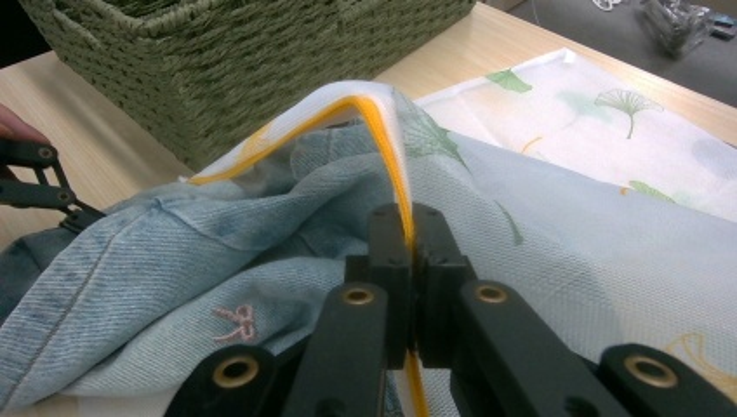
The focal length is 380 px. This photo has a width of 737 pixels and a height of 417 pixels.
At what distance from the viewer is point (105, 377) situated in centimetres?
17.2

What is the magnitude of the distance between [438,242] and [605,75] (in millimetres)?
396

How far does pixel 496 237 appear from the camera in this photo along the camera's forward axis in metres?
0.160

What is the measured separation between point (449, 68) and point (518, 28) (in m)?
0.121

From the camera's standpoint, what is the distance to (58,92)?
0.341 metres

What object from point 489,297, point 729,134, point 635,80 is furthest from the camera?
point 635,80

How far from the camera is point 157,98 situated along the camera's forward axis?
24.4cm

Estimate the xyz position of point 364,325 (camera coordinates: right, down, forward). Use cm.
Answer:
(-0.1, 1.9, 6.2)

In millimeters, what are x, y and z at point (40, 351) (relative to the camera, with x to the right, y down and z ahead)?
(-140, 62, 161)

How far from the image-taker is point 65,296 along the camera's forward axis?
6.22 inches

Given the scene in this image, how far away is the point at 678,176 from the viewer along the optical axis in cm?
30.0

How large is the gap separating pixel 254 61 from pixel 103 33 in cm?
8.9

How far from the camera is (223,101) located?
24.8cm

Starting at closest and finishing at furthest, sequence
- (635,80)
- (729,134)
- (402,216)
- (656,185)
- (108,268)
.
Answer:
(402,216) < (108,268) < (656,185) < (729,134) < (635,80)

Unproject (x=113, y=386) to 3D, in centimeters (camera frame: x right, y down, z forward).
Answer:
(-11.8, 8.3, 17.4)

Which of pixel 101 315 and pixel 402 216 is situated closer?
pixel 402 216

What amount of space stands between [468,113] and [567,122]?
0.088 m

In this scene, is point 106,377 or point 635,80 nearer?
point 106,377

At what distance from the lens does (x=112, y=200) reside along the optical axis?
0.894ft

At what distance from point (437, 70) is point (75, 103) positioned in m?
0.334

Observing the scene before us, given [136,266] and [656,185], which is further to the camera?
[656,185]

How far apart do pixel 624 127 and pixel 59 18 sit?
467 millimetres

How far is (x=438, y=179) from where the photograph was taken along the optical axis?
0.160m
